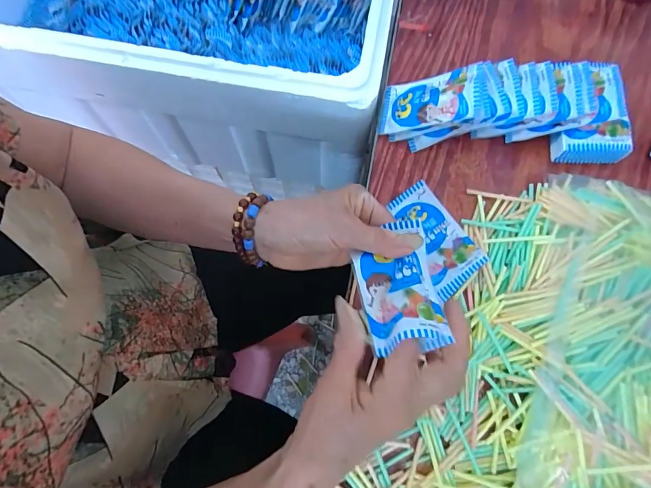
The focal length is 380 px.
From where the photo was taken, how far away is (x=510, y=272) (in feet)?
1.209

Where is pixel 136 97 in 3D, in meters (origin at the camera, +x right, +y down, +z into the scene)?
(-0.244, -0.188, 0.484)

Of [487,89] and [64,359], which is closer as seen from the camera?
[64,359]

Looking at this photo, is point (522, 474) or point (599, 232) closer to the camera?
point (522, 474)

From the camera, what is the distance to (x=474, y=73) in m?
0.387

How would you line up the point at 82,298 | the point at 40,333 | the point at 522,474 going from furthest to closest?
the point at 522,474 > the point at 82,298 > the point at 40,333

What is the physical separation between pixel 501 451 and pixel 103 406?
0.347 metres

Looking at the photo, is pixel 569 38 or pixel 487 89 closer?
pixel 487 89

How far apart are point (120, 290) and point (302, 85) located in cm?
28.2

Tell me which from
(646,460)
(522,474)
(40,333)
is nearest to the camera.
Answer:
(40,333)

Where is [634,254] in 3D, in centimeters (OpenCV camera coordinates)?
(27.5, 0.9, 34.0)

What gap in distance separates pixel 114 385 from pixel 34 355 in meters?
0.117

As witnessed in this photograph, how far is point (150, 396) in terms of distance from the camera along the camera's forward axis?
34.0cm

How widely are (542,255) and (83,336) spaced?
390 mm

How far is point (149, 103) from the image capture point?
0.490 m

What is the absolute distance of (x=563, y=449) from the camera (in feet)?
1.021

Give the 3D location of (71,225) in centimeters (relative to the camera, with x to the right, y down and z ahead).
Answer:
(-18.0, -1.3, 26.4)

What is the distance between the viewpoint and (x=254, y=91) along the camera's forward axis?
1.382 feet

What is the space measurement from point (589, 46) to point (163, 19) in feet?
1.932

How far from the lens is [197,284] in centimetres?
44.7

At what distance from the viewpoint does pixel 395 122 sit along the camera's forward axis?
1.360 ft

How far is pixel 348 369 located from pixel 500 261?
21.2 centimetres

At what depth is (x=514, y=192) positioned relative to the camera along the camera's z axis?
0.403 m
